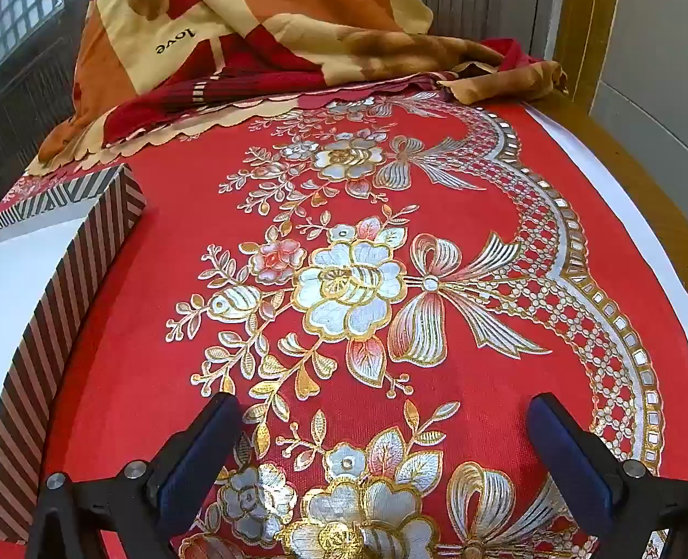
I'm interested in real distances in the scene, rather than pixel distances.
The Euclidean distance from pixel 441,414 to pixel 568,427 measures 0.045 m.
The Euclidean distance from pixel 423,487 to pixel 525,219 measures 0.146 m.
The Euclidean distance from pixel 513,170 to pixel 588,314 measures 0.116 m.
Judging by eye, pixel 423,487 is 0.091 m from the camera.
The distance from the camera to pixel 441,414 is 0.106 m.
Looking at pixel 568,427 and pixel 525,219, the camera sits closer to pixel 568,427.
